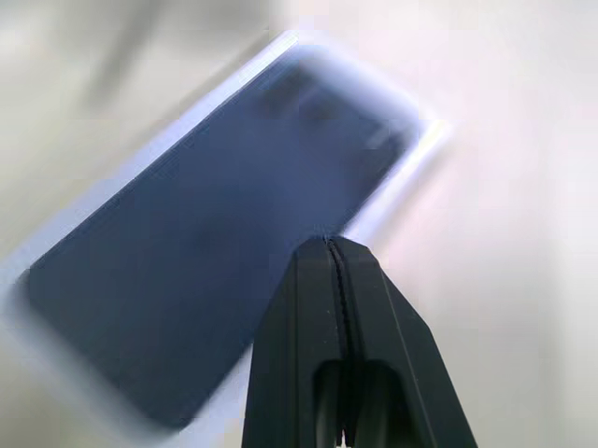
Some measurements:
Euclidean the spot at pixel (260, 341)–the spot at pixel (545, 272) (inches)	6.3
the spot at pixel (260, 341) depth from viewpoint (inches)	2.5
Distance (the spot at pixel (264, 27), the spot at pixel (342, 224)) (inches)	4.8
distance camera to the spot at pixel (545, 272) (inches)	6.6
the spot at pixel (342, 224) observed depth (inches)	5.9
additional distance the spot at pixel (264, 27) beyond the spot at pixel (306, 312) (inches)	5.2
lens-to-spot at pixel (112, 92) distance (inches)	7.0
